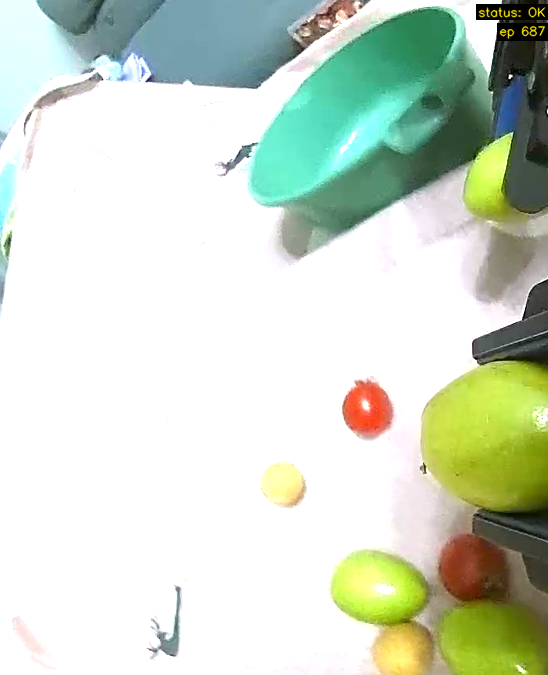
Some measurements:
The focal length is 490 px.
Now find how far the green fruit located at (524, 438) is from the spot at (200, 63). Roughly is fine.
about 94 cm
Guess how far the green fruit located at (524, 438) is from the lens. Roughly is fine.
about 8 cm
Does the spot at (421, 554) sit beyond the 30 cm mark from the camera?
nope
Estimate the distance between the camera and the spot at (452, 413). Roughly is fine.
about 10 cm
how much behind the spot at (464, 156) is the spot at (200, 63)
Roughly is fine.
about 55 cm
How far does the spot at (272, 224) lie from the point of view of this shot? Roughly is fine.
about 50 cm
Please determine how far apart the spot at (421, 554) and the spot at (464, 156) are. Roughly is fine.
about 23 cm
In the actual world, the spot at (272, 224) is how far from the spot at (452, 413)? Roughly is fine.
about 42 cm
